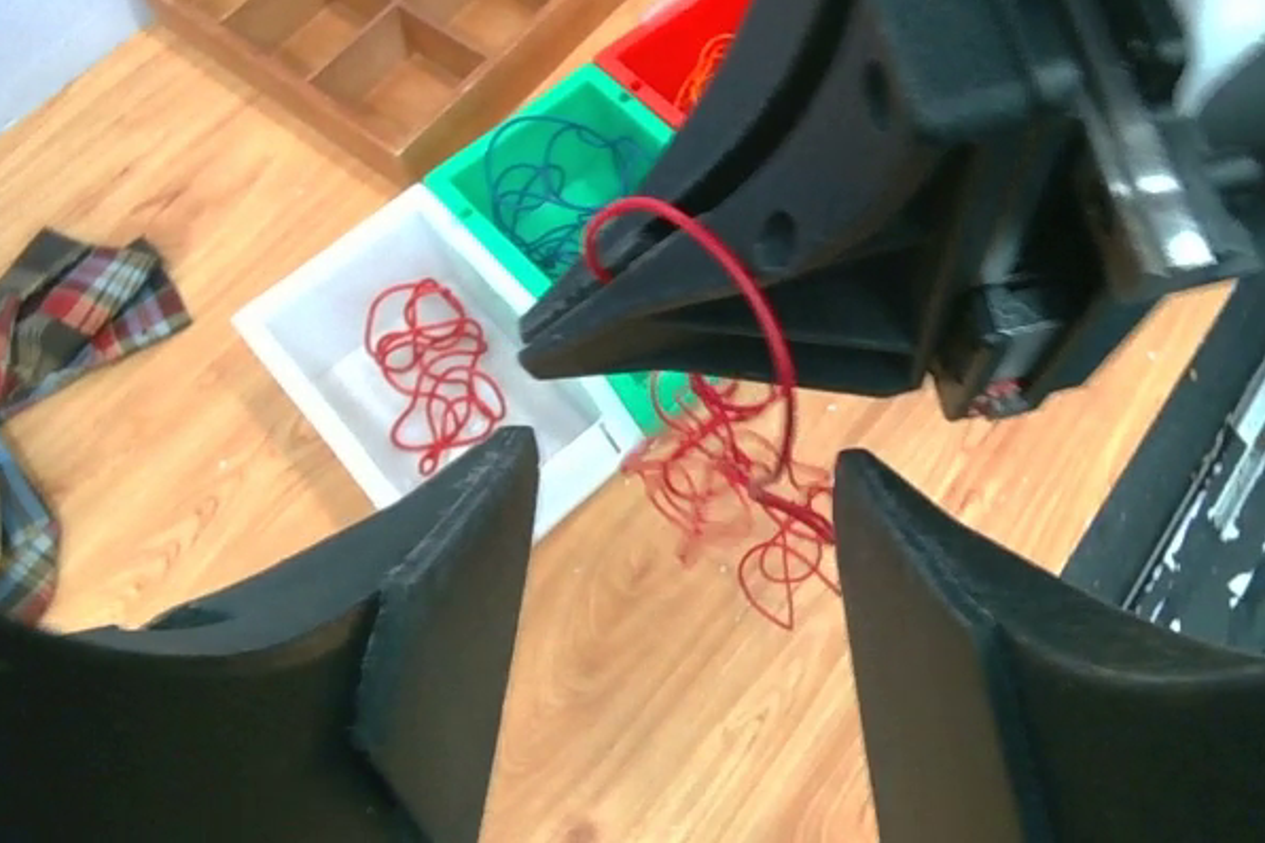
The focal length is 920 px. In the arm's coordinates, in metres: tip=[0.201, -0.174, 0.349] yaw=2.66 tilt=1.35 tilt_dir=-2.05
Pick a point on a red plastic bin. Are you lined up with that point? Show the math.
Red plastic bin: at (649, 60)
Spot straight below the gripper: (719, 696)
Gap right in the picture ≈ -0.042 m
Gap up in the picture ≈ 0.352 m
Picture right, in the arm's axes = (cos(yaw), sin(yaw)) = (cos(2.66), sin(2.66)) = (-0.886, 0.463)
Picture up, in the arm's axes = (-sin(yaw), cos(yaw)) = (-0.463, -0.886)
Move = gap right · picture right + gap up · picture up = -0.042 · (-0.886, 0.463) + 0.352 · (-0.463, -0.886) = (-0.126, -0.331) m
Goal = tip + move = (0.201, -0.174) + (-0.126, -0.331) = (0.075, -0.505) m
Distance to move = √((-0.126)² + (-0.331)²) = 0.354 m
Lined up (within 0.02 m)? 0.354 ≥ 0.02, so no
